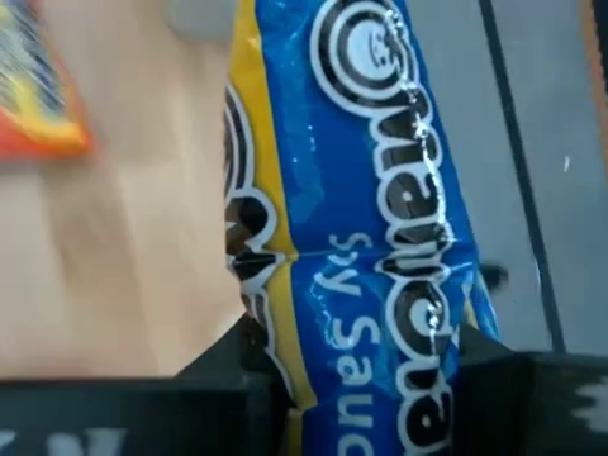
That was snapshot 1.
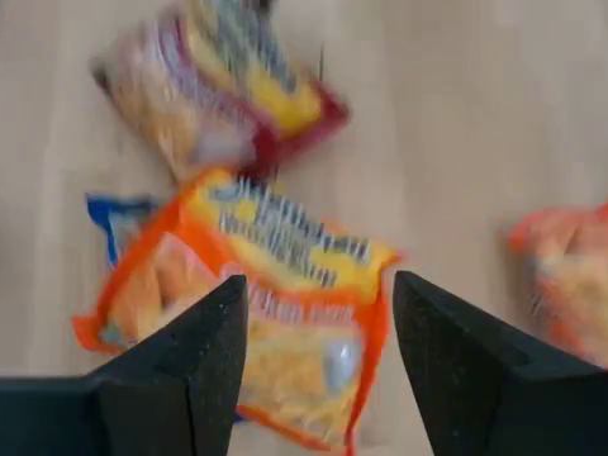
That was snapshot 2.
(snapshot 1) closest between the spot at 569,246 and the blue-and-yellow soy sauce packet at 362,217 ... the blue-and-yellow soy sauce packet at 362,217
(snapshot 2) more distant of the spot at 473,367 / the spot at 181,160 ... the spot at 181,160
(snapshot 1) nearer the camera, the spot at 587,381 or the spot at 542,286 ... the spot at 587,381
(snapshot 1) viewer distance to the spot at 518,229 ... 162.7 cm
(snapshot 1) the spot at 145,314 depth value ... 28.2 cm
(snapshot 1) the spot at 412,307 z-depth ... 6.0 cm
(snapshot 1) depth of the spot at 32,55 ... 22.7 cm
